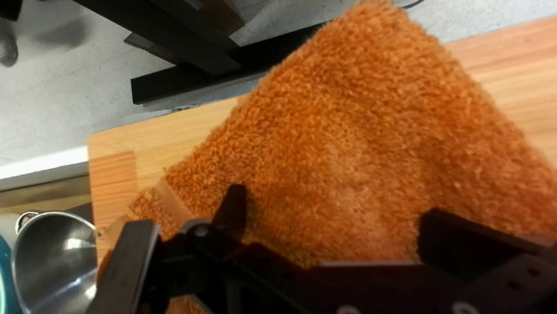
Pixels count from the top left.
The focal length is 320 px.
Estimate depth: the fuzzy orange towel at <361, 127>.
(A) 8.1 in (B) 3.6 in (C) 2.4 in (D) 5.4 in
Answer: (D) 5.4 in
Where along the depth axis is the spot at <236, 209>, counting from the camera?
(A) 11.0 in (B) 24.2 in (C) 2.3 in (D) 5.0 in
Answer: (D) 5.0 in
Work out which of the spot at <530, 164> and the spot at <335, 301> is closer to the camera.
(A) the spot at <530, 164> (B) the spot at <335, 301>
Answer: (B) the spot at <335, 301>
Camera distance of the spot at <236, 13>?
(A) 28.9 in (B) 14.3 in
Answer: (A) 28.9 in
